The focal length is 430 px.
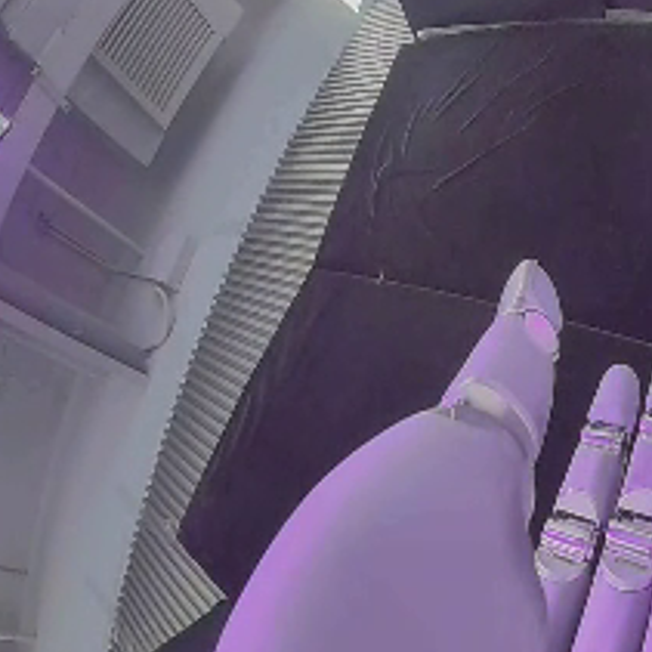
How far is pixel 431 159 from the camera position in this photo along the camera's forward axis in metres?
1.082

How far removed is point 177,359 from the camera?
1607 mm

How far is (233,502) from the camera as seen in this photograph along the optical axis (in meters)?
1.034

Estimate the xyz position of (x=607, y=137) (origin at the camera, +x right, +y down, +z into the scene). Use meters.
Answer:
(0.590, -0.377, 0.776)

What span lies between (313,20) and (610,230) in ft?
5.941

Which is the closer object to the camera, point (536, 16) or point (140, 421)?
point (536, 16)

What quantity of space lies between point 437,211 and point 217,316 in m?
0.867

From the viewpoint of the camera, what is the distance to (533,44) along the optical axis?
1050 millimetres

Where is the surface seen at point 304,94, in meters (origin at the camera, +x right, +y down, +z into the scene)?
(-0.136, -0.823, 1.857)

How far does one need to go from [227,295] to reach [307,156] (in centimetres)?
49.0

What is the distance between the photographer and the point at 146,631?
1.219 metres

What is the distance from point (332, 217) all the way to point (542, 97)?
2.082 feet

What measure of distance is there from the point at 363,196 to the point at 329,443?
57.7 cm

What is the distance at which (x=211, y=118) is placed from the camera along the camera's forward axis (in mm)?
1954

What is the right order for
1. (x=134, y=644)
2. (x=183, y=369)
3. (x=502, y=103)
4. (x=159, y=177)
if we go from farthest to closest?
(x=159, y=177), (x=183, y=369), (x=134, y=644), (x=502, y=103)

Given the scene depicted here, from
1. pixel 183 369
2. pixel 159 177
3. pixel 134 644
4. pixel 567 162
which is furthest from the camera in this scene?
pixel 159 177

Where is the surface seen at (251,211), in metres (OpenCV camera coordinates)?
(-0.305, -0.365, 1.724)

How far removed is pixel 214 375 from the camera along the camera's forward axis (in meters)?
1.415

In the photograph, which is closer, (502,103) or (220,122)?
(502,103)

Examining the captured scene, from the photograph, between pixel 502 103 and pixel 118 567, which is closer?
pixel 502 103

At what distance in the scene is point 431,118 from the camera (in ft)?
3.783

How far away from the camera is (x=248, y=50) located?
2.034 meters

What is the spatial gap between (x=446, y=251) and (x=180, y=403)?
1041mm
